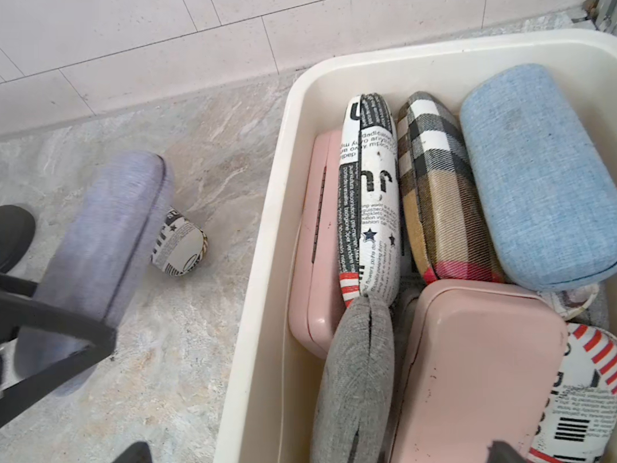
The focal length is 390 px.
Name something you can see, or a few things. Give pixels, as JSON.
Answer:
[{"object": "storage box", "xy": [465, 48]}]

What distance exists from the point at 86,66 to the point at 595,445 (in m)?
0.715

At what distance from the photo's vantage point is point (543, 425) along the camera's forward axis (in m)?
0.219

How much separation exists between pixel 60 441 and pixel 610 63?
0.558 m

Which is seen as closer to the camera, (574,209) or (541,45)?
(574,209)

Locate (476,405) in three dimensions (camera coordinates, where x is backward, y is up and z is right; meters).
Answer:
(-0.204, -0.087, 0.090)

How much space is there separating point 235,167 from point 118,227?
0.866 feet

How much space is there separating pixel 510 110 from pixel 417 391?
0.171 meters

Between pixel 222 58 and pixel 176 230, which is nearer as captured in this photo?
pixel 176 230

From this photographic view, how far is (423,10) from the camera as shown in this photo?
54.8cm

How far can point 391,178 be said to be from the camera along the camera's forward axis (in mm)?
253

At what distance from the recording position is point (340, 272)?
23.6cm

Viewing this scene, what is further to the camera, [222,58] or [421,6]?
[222,58]

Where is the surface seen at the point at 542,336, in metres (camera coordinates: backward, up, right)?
(-0.193, -0.050, 0.119)

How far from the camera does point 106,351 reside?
25.6 cm

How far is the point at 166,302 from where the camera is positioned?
1.462ft

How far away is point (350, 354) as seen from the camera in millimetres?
180

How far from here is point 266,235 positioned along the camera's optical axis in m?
0.248
